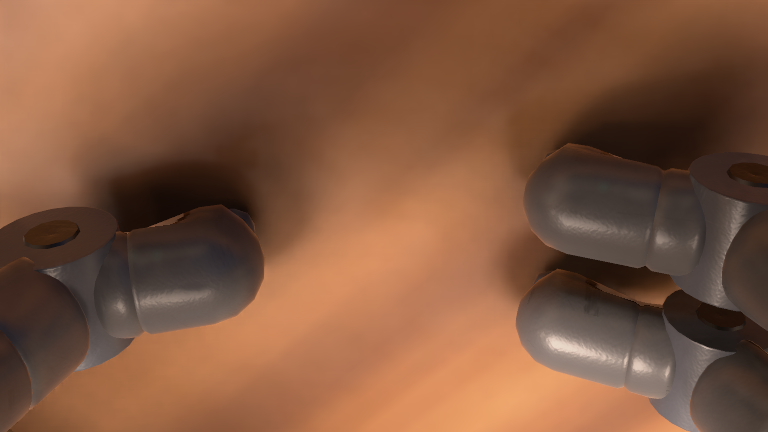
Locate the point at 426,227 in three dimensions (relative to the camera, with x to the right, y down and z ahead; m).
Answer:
(0.007, 0.002, 0.121)

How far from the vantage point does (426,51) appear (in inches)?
4.16

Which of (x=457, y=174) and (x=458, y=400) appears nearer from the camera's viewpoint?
(x=457, y=174)

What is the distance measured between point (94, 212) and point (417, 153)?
51 mm

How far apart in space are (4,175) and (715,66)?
113 millimetres

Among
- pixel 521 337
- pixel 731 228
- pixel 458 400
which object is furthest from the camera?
pixel 458 400

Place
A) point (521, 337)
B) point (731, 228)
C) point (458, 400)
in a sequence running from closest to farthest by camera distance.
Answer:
1. point (731, 228)
2. point (521, 337)
3. point (458, 400)

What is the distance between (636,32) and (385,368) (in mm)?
74

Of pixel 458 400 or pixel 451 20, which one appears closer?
pixel 451 20

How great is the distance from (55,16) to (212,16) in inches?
0.90

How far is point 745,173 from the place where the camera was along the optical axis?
0.093 metres

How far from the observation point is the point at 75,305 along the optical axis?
0.098 m

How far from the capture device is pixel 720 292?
0.308 feet

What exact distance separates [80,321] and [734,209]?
8.7 cm

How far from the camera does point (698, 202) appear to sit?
92 mm

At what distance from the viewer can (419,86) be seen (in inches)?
4.26

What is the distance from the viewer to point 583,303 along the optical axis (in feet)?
0.360

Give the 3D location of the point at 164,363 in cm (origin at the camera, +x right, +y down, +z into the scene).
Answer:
(-4.2, 2.8, 13.6)

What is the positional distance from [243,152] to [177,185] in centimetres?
1.3

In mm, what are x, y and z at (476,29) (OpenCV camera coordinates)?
(14, -27, 104)

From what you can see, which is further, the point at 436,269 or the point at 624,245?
the point at 436,269

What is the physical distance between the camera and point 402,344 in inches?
5.26

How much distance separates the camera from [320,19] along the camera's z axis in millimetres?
103
